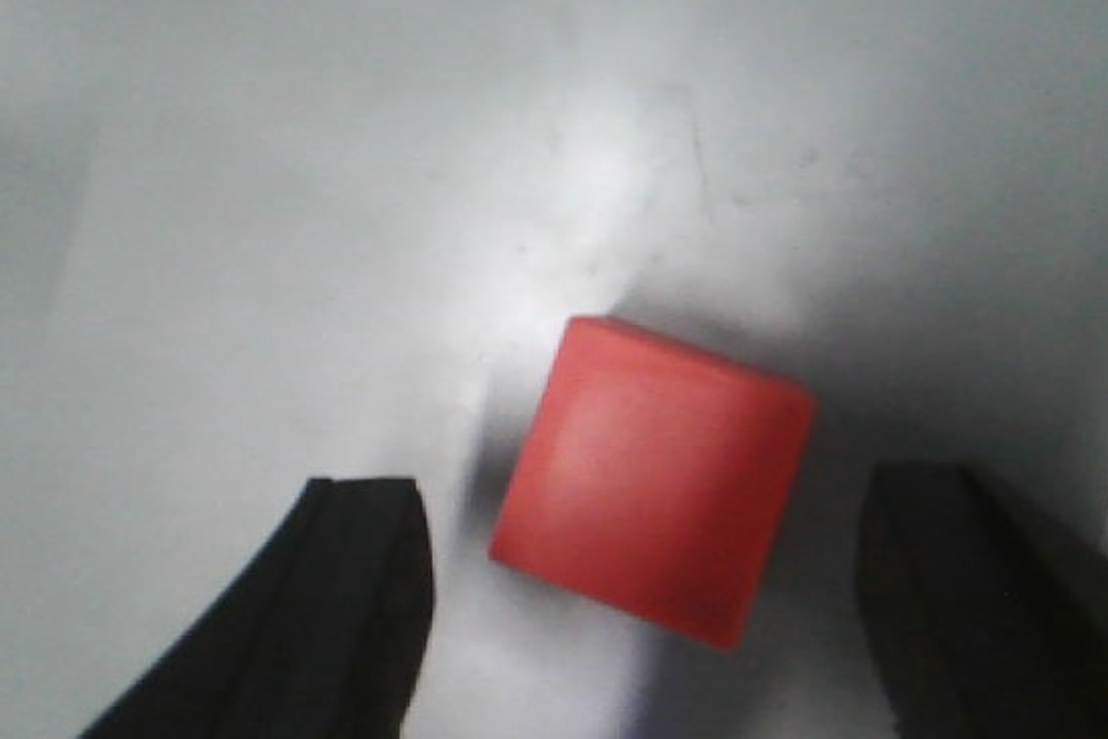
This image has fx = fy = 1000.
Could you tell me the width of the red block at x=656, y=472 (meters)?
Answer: 0.034 meters
